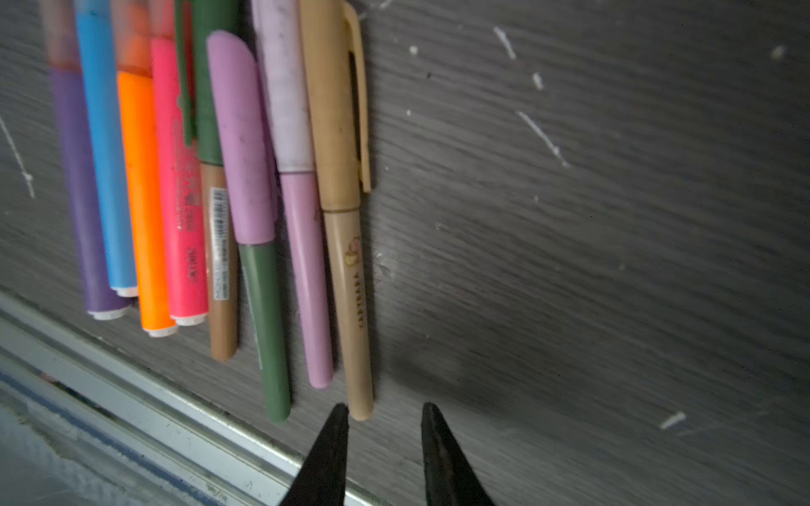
Operator question: how far should I jog the arm left/right and up/down to center on the ochre pen cap @ [330, 25]?
A: left by 1.8 cm, then up by 10.6 cm B: left by 1.8 cm, then down by 10.6 cm
Answer: A
Give the along-axis distance from the fingertip plane to the ochre pen cap @ [330, 25].
A: 6.6 cm B: 3.2 cm C: 13.4 cm D: 27.5 cm
Answer: B
